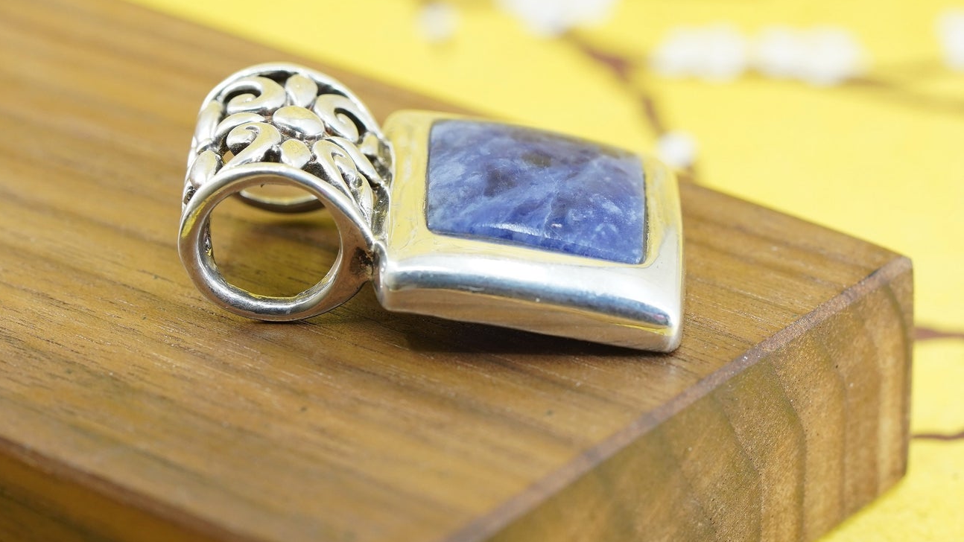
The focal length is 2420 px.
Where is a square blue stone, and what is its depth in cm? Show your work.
Position in the image: (536, 191)
Endpoints: (428, 165), (646, 215)
Span in pixels = √((646 − 428)² + (215 − 165)²) = 224 px
Physical span ≈ 1.3 cm
Distance = focal length × physical span ÷ span in pixels = 2420 × 1.3 ÷ 224 = 14.0 cm
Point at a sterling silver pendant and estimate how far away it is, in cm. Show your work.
Position in the image: (442, 211)
Endpoints: (192, 155), (679, 271)
Span in pixels = √((679 − 192)² + (271 − 155)²) = 501 px
Physical span ≈ 2.9 cm
Distance = focal length × physical span ÷ span in pixels = 2420 × 2.9 ÷ 501 = 14.0 cm
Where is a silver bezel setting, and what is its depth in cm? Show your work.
Position in the image: (527, 270)
Endpoints: (385, 227), (682, 302)
Span in pixels = √((682 − 385)² + (302 − 227)²) = 306 px
Physical span ≈ 1.7 cm
Distance = focal length × physical span ÷ span in pixels = 2420 × 1.7 ÷ 306 = 13.4 cm
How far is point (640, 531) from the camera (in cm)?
13.5
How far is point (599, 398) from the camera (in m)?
0.135
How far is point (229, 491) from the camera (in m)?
0.129
